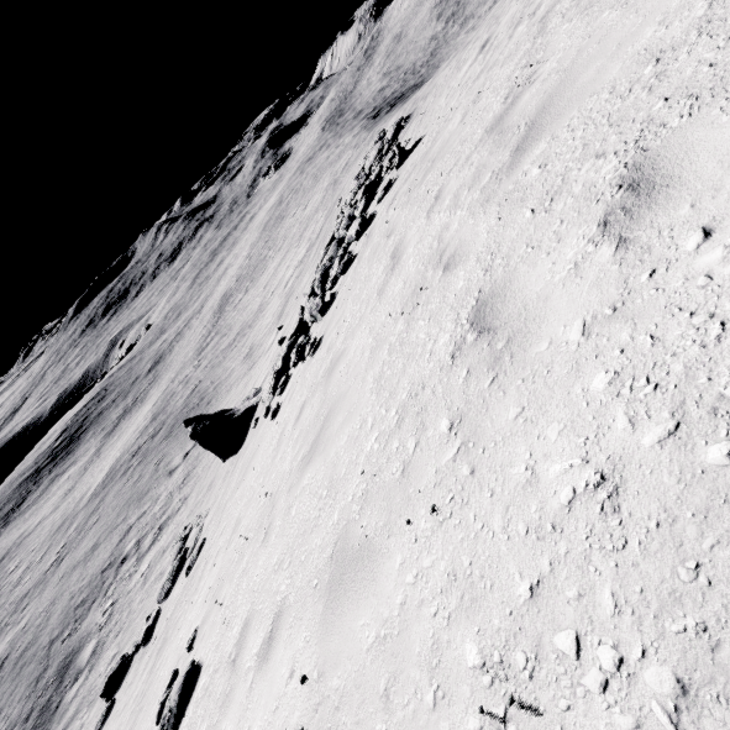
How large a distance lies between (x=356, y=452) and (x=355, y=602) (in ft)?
4.88

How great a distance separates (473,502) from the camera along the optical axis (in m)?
2.03

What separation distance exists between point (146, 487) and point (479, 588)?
25691 mm

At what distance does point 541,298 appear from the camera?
239cm

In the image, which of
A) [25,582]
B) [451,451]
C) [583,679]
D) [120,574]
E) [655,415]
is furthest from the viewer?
[25,582]

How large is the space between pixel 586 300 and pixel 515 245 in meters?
1.15

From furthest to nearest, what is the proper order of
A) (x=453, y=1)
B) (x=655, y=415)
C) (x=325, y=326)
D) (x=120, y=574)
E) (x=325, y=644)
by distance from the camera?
1. (x=453, y=1)
2. (x=120, y=574)
3. (x=325, y=326)
4. (x=325, y=644)
5. (x=655, y=415)

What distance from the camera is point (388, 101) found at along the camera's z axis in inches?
2164

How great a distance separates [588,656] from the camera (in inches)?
47.8

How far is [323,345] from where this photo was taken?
8769 millimetres

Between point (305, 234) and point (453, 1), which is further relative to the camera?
point (453, 1)

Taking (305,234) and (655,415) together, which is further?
(305,234)

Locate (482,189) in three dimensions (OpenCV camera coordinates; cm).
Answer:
(129, -192, 435)

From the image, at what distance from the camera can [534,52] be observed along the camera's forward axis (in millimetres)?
5868

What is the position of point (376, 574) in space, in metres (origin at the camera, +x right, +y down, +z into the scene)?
(0.07, 1.35, 2.50)

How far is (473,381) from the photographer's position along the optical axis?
260cm

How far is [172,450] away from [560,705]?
1032 inches

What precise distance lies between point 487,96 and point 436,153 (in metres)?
1.40

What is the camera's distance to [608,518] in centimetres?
138

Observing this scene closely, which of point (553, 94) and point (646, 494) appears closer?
point (646, 494)

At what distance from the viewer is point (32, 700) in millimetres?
16687

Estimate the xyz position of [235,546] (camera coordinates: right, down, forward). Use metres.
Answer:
(-2.43, 3.42, 7.39)

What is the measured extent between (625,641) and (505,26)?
1309 centimetres
